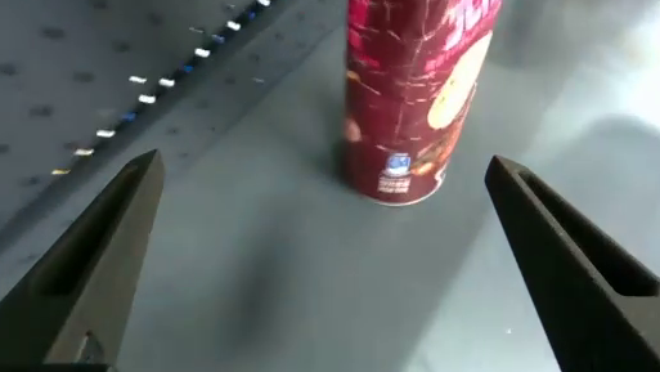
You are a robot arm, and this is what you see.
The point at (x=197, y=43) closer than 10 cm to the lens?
No
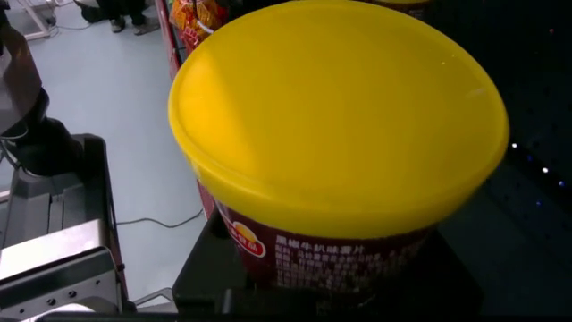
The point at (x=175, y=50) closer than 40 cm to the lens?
No
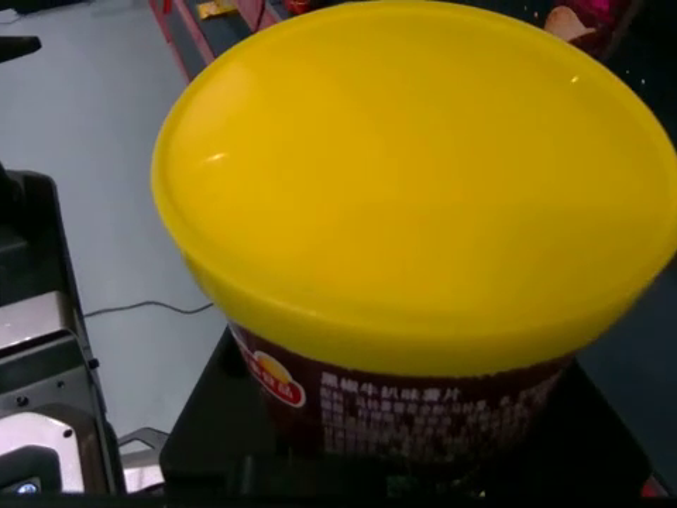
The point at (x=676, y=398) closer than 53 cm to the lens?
Yes
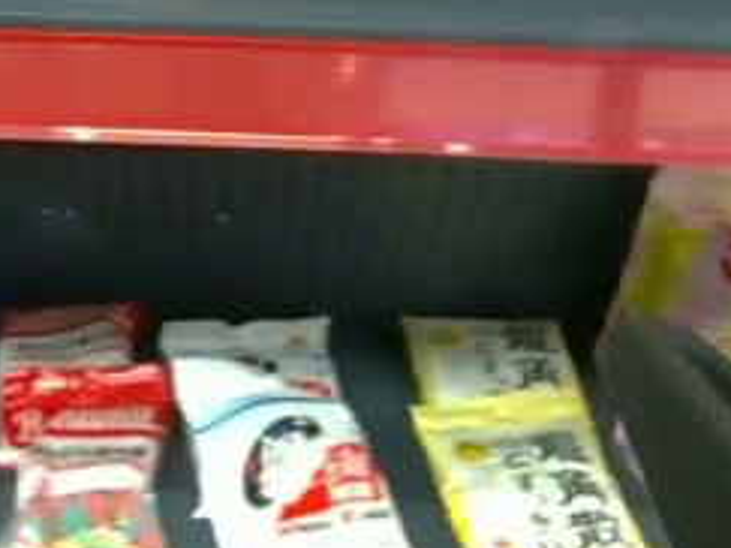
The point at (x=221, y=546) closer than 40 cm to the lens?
No
